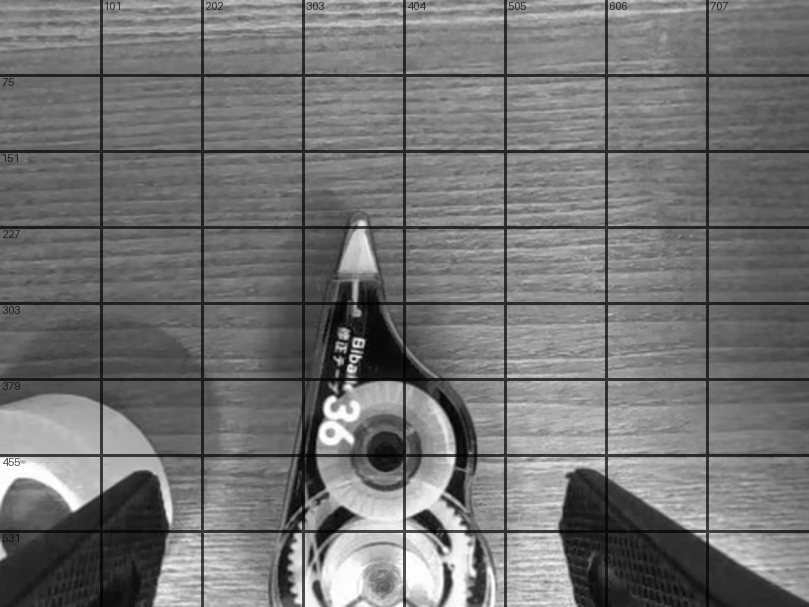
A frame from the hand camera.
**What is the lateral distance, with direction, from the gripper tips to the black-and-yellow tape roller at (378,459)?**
right 0.3 centimetres

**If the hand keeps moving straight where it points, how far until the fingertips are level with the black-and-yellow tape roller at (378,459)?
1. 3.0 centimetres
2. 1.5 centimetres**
2. 1.5 centimetres

